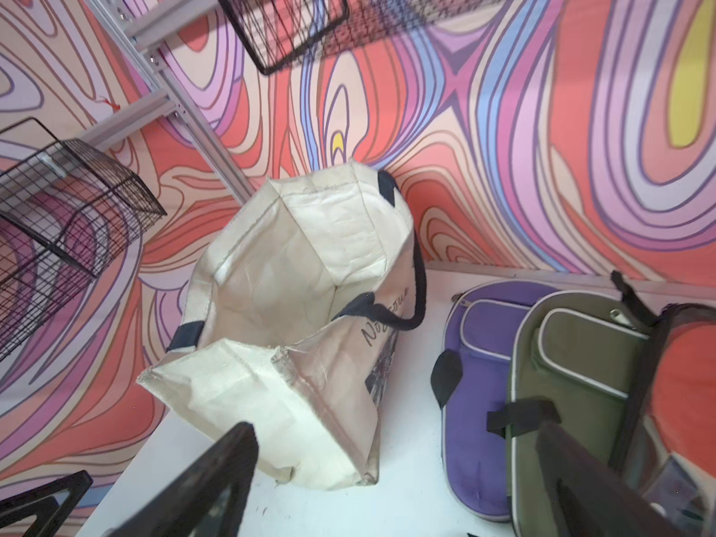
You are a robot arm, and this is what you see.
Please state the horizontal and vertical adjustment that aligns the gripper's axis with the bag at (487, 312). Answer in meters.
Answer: You'd move 0.133 m to the right and 0.161 m down.
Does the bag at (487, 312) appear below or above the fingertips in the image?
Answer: The bag at (487, 312) appears above the fingertips in the image.
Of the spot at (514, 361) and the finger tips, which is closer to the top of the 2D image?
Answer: The spot at (514, 361) is closer to the top edge than the finger tips.
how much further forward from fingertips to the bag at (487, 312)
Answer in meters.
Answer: 0.305 m or so.
